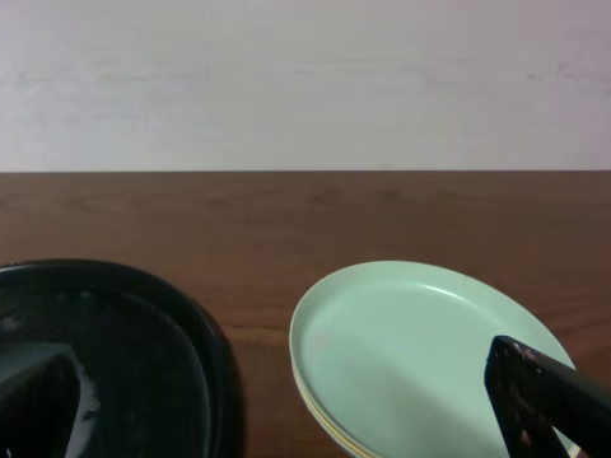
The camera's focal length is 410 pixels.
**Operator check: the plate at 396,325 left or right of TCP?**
Hmm, right.

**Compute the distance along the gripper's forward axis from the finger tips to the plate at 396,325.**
Approx. 20cm.

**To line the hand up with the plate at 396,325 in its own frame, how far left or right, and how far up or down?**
Move 10cm to the right and 14cm down.

